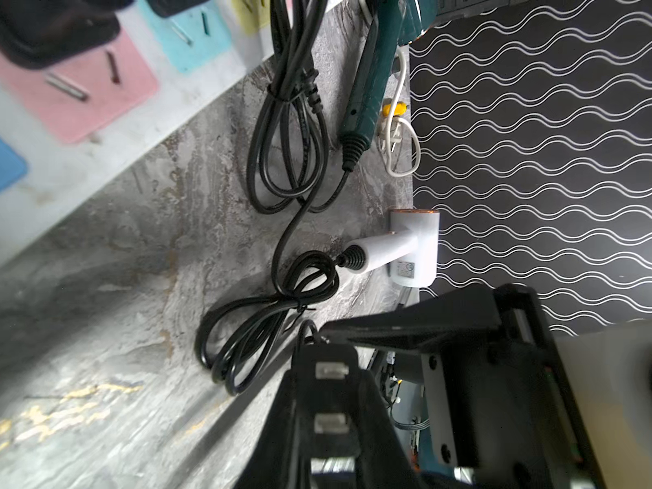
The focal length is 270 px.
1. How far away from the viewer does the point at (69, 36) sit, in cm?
6.4 cm
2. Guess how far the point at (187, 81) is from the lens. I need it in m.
0.094 m
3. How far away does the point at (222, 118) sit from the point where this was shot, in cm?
14.4 cm
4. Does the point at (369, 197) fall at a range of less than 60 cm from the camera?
yep
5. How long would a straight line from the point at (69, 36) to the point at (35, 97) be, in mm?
16 mm
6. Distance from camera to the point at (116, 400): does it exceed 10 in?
nope
